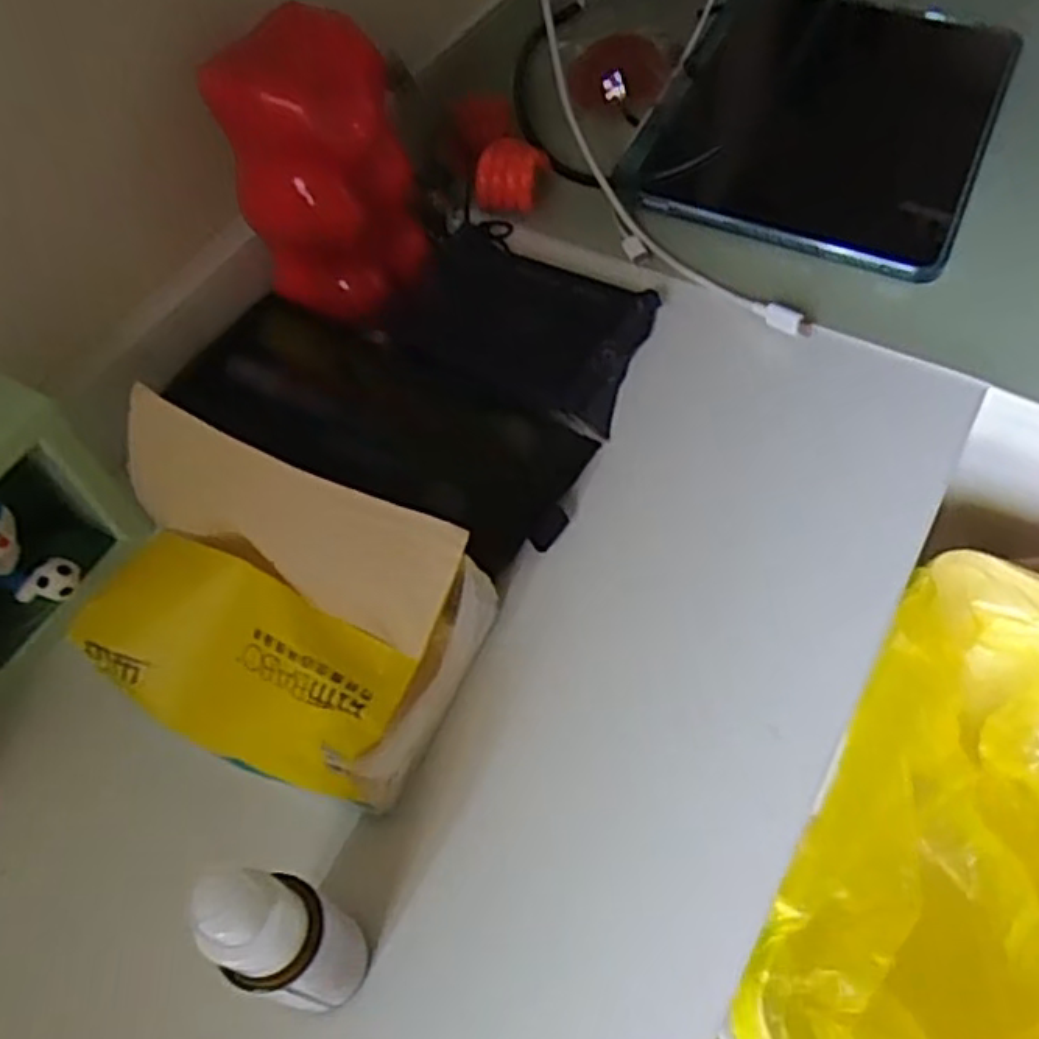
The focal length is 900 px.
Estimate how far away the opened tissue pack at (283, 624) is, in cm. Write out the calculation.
Endpoints: (126, 441), (497, 611)
Actual size ≈ 14.6 cm
Apparent size = sqrt((497 - 126)^2 + (611 - 441)^2) = 408 px
Distance from the camera = focal length * actual size / apparent size = 900 * 14.6 / 408 = 32.2 cm
